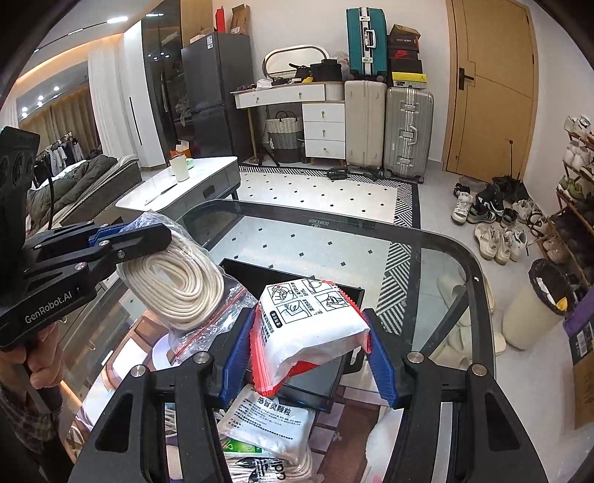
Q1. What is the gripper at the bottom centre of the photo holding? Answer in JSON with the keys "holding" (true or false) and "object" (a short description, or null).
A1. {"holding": true, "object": "white and red plastic packet with printed diagrams"}

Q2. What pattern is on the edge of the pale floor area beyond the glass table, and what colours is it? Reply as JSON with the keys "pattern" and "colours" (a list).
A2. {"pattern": "geometric stripes", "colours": ["black", "white"]}

Q3. Looking at this photo, what's the depth of the white-and-red packet at (308, 320)?
A3. By my estimate, the white-and-red packet at (308, 320) is 9.6cm from the camera.

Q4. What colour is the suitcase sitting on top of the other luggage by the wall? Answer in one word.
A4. Teal

